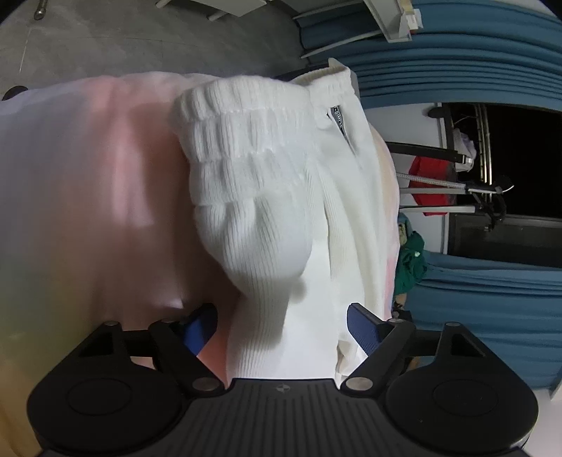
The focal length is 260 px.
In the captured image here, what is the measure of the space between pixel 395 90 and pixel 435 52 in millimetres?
458

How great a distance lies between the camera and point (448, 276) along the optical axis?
1.665 meters

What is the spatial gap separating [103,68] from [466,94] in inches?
78.85

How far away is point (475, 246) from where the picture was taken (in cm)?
169.0

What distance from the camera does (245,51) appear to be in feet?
3.612

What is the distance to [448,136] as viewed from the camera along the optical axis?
1.472 meters

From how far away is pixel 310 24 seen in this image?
58.01 inches

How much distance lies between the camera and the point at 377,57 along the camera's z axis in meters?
1.405

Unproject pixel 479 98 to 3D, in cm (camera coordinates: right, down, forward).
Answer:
(133.8, -99.1, 118.2)

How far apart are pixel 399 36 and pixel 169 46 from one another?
137.6cm

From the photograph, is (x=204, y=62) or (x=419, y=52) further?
(x=419, y=52)

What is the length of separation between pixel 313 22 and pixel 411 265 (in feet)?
6.306

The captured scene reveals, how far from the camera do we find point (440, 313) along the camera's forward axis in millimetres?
1800

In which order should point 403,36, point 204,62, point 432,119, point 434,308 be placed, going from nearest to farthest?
1. point 204,62
2. point 403,36
3. point 432,119
4. point 434,308

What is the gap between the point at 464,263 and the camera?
158.3 cm

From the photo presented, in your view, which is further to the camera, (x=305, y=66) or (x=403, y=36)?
(x=305, y=66)

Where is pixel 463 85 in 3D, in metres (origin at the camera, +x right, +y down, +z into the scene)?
(1.227, -1.074, 1.208)
